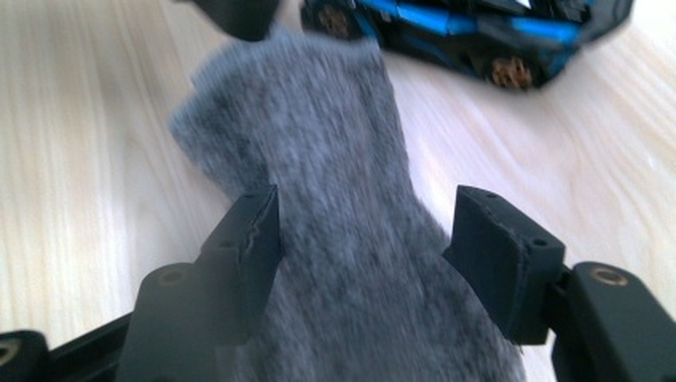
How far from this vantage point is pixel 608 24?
0.132m

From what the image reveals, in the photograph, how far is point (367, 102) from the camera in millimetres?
131

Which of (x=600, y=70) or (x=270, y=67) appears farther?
(x=600, y=70)

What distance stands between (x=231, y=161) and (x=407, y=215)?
0.066 metres

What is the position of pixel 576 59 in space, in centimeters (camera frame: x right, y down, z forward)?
(11.6, -6.4, 16.7)

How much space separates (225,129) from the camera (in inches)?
4.92

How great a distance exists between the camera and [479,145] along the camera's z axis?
0.156 meters

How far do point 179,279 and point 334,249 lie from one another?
2.11 inches

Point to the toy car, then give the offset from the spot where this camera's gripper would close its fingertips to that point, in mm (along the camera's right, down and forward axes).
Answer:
(469,37), offset (49, -73, 38)

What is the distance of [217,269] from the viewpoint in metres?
0.064

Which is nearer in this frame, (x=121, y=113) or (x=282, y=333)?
(x=282, y=333)

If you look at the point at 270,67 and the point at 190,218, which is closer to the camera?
the point at 270,67

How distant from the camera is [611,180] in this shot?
14.4 centimetres

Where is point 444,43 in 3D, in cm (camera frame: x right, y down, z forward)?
(4.9, -6.8, 15.9)

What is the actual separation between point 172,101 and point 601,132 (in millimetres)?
208

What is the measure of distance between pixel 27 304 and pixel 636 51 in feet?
0.995

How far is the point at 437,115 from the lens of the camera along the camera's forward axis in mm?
164

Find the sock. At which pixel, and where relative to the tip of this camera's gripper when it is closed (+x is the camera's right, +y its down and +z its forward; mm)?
(335, 159), offset (-9, -17, 4)

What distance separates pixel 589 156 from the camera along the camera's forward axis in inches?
5.86
